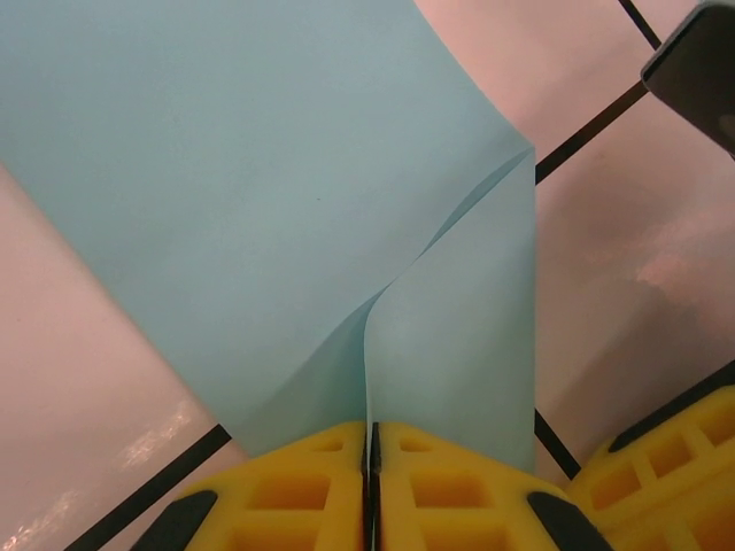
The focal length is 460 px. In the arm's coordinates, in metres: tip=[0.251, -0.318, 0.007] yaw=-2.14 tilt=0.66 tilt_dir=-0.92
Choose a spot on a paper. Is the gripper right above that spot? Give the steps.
Paper: at (230, 172)
Going straight down, the gripper lands at: (369, 441)
Gap right in the picture ≈ -0.030 m
Gap up in the picture ≈ 0.056 m
Picture right, in the arm's axes = (cos(yaw), sin(yaw)) = (cos(-2.14), sin(-2.14)) = (-0.539, -0.842)
Picture up, in the arm's axes = (-sin(yaw), cos(yaw)) = (0.842, -0.539)
Move = gap right × picture right + gap up × picture up = -0.030 × (-0.539, -0.842) + 0.056 × (0.842, -0.539) = (0.063, -0.005) m
New position = tip + move = (0.251, -0.318) + (0.063, -0.005) = (0.314, -0.323) m
Distance to move = √(0.063² + (-0.005)²) = 0.063 m
Lined up (within 0.02 m)? 0.063 ≥ 0.02, so no
